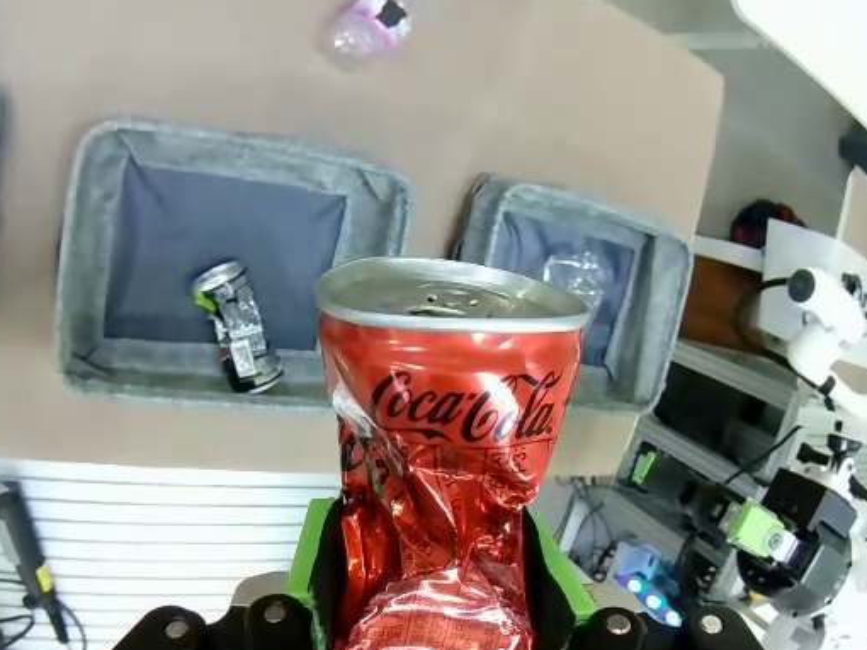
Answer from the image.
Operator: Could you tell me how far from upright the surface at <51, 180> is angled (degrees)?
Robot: 90
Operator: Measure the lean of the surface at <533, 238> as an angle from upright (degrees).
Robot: 89
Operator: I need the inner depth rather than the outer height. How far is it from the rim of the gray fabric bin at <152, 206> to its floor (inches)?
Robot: 3
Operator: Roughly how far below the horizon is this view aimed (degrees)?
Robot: 59
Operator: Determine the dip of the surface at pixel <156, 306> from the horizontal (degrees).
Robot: 1
